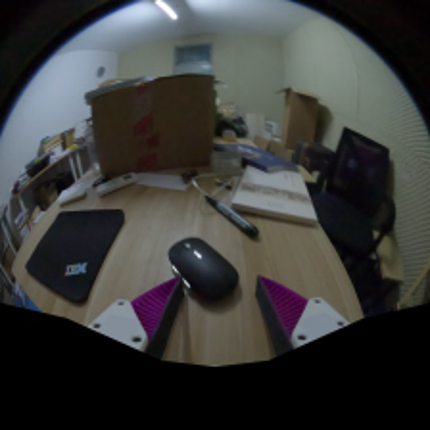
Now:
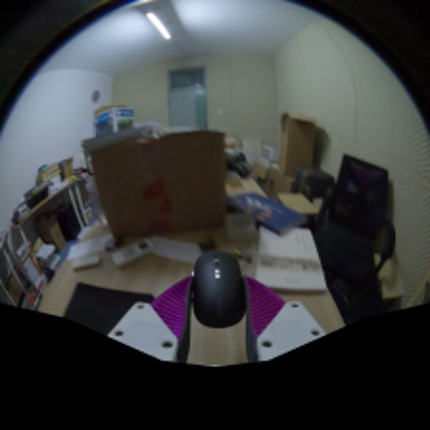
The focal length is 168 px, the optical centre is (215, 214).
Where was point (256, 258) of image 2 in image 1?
[237, 185]
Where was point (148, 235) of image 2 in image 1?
[135, 171]
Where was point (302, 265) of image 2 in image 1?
[288, 196]
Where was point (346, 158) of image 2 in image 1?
[346, 131]
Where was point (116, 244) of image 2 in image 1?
[103, 180]
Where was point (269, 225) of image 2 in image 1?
[256, 163]
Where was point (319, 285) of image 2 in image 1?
[308, 214]
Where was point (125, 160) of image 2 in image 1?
[121, 100]
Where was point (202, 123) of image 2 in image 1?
hidden
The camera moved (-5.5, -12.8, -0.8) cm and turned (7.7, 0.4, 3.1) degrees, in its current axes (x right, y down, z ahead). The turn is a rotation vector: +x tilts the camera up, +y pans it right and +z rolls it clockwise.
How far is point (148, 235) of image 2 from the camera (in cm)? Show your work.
In image 1: (135, 171)
Lens distortion: too large to triangulate
Estimated depth ≈ 52.6 cm
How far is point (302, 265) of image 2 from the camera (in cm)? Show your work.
In image 1: (288, 196)
Lens distortion: too large to triangulate
Estimated depth ≈ 35.6 cm
